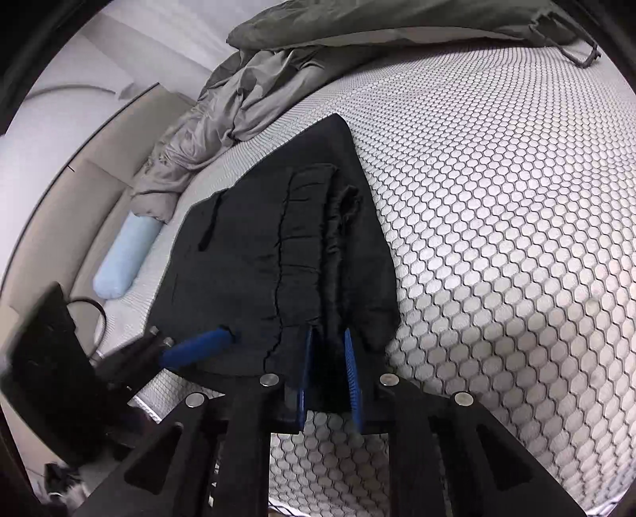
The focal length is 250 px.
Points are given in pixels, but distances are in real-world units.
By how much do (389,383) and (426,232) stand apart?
0.10 meters

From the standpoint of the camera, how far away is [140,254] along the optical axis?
73.1 centimetres

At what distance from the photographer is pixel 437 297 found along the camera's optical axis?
120mm

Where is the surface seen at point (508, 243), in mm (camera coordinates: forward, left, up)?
(110, -102, 14)

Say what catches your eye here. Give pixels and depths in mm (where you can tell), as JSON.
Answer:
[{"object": "mattress", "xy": [497, 239], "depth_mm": 115}, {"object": "pants", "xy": [247, 247]}, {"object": "pale blue roll", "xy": [127, 255], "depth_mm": 693}]

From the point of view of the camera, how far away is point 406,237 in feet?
0.49

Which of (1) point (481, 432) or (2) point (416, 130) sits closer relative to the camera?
(1) point (481, 432)

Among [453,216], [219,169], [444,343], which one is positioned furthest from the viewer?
[219,169]

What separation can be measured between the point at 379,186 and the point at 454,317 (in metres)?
0.12

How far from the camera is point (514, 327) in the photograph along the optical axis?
0.291ft

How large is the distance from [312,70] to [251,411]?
0.68 metres

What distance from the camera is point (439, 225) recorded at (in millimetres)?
142

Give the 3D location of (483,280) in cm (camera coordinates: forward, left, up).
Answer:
(10.9, -8.2, -0.6)

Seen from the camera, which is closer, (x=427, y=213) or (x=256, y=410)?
(x=256, y=410)

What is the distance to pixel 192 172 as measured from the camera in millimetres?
800

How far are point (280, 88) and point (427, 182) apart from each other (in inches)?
23.03

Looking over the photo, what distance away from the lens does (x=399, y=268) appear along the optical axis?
14.2 centimetres

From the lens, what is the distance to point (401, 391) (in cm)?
7.0
